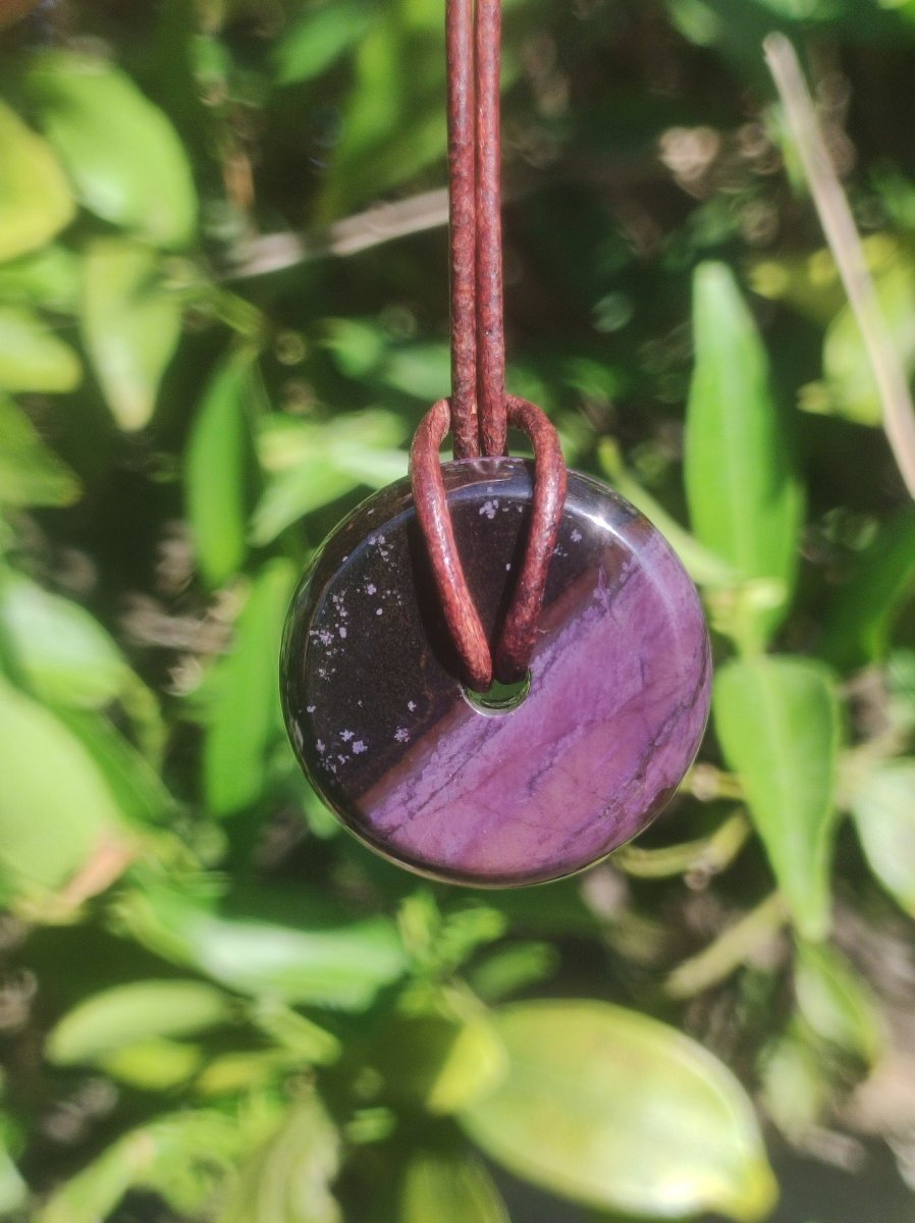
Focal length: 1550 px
The distance from the camera to the round stone pendant located at (450,734) comes out to 0.131 m.
The distance from the camera to point (389,393) comes out to 0.191 m.
The distance from the camera to the sunlit leaf located at (739,446) comes out to 0.177 m.
The distance from the camera to point (177,607) comes out to 0.229 m.
The distance from the camera to point (298,495) comes out to 0.172 m.
